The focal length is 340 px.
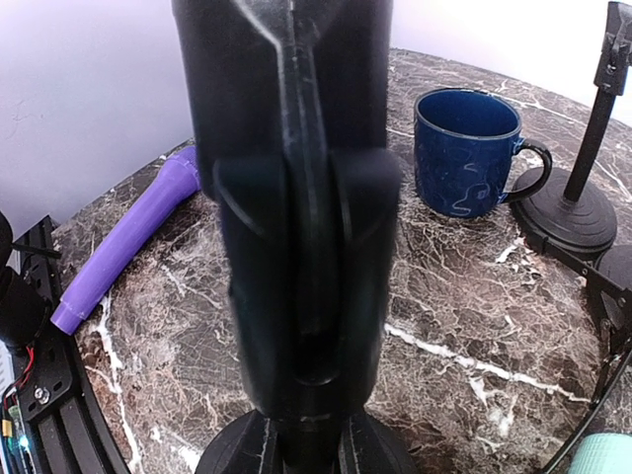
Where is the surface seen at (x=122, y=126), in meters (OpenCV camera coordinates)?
(-0.265, -0.160, 0.421)

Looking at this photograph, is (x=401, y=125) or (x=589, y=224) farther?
(x=401, y=125)

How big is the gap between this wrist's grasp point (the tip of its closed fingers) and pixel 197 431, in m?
0.136

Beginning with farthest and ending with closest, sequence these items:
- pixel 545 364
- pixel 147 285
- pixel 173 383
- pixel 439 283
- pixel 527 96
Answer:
pixel 527 96, pixel 147 285, pixel 439 283, pixel 173 383, pixel 545 364

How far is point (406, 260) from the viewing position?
0.253 meters

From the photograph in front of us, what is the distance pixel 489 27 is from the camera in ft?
1.511

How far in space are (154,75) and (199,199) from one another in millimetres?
230

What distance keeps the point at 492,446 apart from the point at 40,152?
568 mm

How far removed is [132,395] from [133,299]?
0.296 ft

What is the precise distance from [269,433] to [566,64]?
636 millimetres

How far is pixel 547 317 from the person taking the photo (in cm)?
19.5

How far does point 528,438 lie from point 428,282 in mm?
132

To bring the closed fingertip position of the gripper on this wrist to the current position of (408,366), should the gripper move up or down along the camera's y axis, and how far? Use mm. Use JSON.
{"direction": "down", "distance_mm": 29}

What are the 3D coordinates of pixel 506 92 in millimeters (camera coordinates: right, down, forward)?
(307, -224, 427)

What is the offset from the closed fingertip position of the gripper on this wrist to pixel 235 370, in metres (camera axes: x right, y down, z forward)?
(-0.048, 0.037, 0.119)

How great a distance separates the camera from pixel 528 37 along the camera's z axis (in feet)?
1.364

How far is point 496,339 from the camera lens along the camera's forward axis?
0.195 m

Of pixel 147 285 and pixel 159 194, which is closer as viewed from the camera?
pixel 147 285

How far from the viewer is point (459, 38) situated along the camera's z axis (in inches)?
20.51

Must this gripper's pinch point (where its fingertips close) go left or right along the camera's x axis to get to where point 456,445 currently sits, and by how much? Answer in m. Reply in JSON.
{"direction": "right", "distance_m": 0.085}

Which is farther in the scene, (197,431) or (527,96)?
(527,96)

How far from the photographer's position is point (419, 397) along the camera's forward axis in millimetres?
181

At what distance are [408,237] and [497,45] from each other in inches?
18.73

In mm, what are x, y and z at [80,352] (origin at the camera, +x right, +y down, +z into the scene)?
(-195, 98, 235)

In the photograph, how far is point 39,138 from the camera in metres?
0.346

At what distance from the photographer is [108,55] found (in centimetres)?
35.6

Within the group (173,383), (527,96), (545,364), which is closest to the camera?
(545,364)
